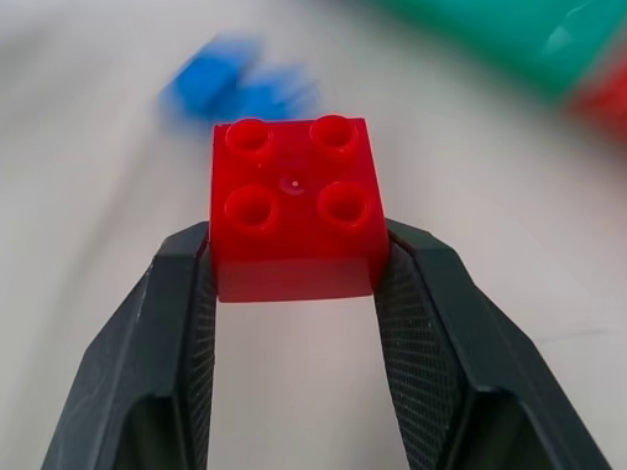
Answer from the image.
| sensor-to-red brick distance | 8.6 centimeters |
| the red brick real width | 3.0 centimeters |
